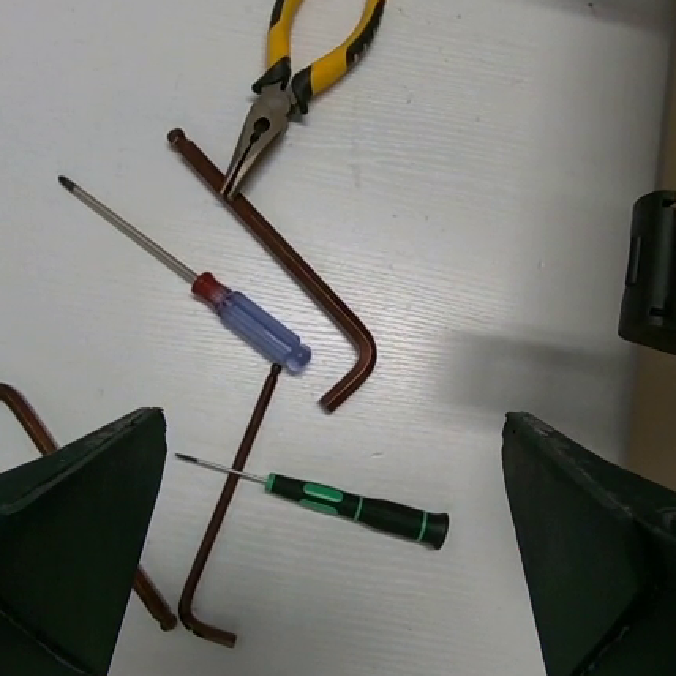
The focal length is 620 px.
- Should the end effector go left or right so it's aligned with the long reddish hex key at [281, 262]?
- left
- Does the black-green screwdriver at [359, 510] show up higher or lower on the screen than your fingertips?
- lower
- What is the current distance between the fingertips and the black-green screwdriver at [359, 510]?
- 0.19 m
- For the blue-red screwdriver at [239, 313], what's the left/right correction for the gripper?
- left 0.06 m
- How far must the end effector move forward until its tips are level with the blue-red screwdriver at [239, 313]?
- 0.15 m
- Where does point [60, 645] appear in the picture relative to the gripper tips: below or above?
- below
